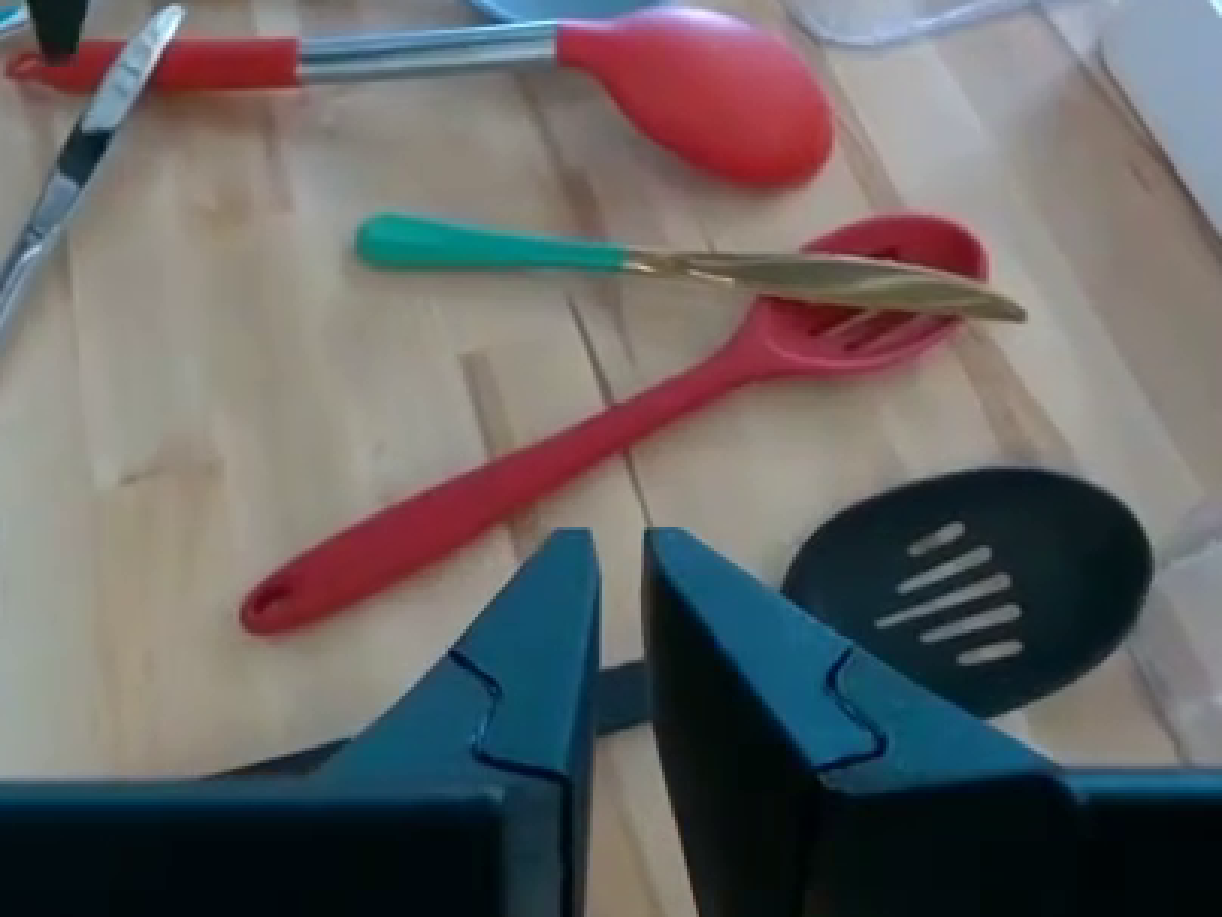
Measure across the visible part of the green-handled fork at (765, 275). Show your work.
True size ≈ 22.5 cm
Edges: (355, 238), (1008, 298)
Size in the image = √((1008 − 355)² + (298 − 238)²) = 656 px
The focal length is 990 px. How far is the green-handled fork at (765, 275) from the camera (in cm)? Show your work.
Depth = focal length × true size ÷ size in the image = 990 × 22.5 ÷ 656 = 34.0 cm
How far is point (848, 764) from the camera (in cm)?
6.0
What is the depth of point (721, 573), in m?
0.093
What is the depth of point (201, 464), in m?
0.333
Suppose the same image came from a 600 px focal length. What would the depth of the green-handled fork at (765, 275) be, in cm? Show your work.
Depth = focal length × true size ÷ size in the image = 600 × 22.5 ÷ 656 = 20.6 cm
